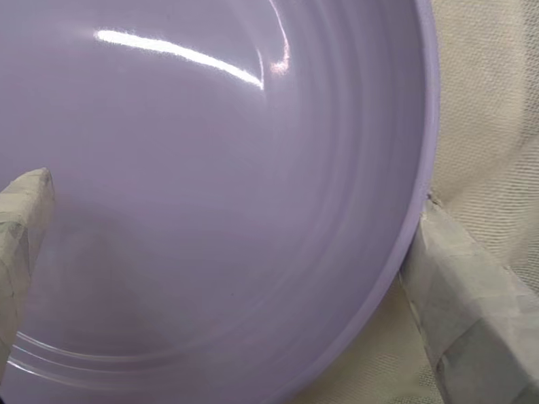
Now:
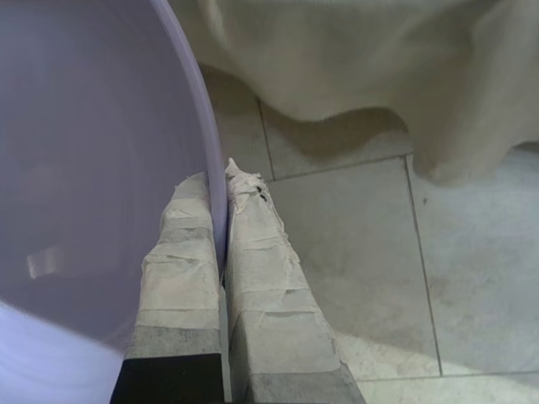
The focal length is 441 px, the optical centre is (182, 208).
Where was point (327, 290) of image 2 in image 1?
out of view
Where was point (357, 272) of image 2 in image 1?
out of view
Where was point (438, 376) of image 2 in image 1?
out of view
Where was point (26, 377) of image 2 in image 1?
out of view
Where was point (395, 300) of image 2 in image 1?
out of view
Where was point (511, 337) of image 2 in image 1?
out of view
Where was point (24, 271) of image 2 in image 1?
out of view
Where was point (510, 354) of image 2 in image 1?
out of view
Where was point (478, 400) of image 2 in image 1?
out of view
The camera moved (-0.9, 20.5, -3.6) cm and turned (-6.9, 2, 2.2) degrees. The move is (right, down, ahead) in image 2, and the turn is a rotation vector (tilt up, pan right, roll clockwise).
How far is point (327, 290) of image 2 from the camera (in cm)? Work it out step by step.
Match in image 1: out of view, so can't triangulate
Depth by eye ≈ 66.2 cm
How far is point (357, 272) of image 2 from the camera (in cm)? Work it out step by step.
Match in image 1: out of view, so can't triangulate
Depth by eye ≈ 64.7 cm
